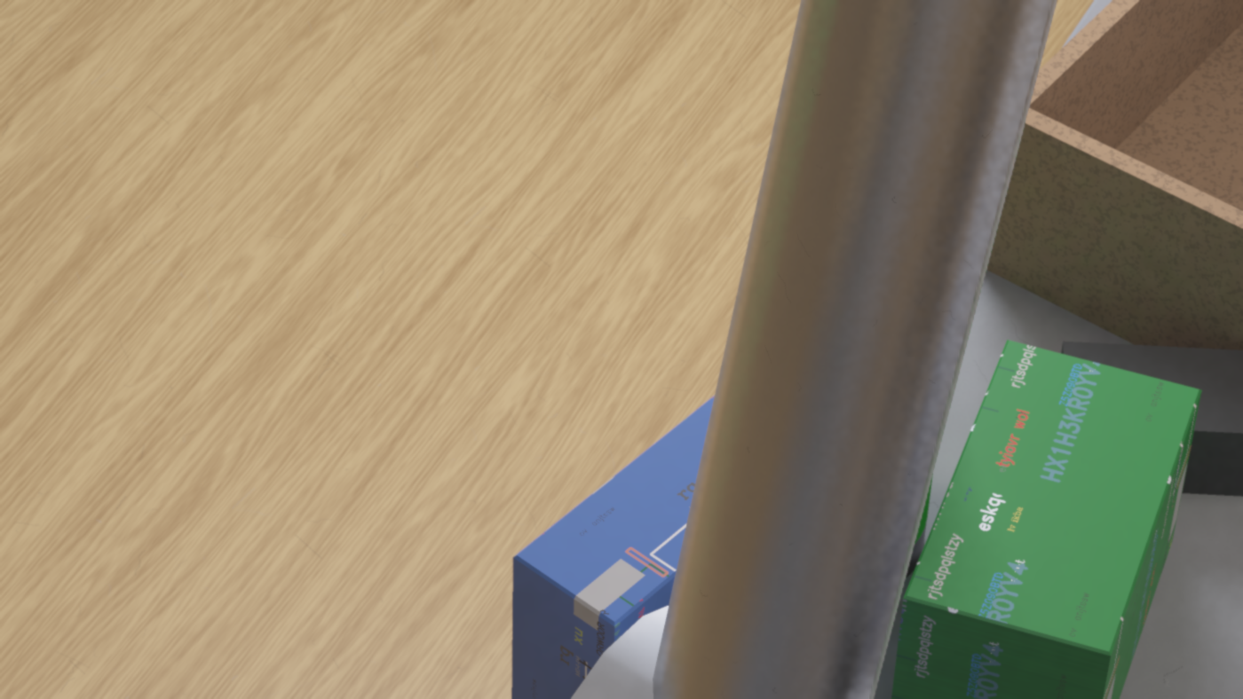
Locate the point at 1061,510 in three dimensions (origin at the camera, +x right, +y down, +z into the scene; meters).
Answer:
(0.138, 0.051, 1.167)

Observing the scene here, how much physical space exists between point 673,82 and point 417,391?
33.6 centimetres

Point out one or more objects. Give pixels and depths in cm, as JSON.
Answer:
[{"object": "box", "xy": [1048, 534], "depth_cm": 116.0}]

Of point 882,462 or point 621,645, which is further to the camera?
point 621,645

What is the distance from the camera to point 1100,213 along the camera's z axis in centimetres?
130.0

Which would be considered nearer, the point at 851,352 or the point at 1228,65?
the point at 851,352

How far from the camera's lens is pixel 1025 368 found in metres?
1.212

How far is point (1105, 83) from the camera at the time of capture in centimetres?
135.8

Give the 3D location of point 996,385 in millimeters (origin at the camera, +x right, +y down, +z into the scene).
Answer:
(122, 12, 1206)

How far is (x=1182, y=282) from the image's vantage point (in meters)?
1.295

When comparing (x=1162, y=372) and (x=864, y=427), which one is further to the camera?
(x=1162, y=372)

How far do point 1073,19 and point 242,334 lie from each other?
0.632 m

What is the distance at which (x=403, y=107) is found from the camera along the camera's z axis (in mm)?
2454

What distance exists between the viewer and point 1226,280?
128.1cm

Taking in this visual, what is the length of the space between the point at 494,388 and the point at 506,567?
147 mm

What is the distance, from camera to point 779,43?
8.238 ft

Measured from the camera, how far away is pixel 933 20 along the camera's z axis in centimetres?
79.2

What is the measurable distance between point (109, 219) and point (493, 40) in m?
0.303
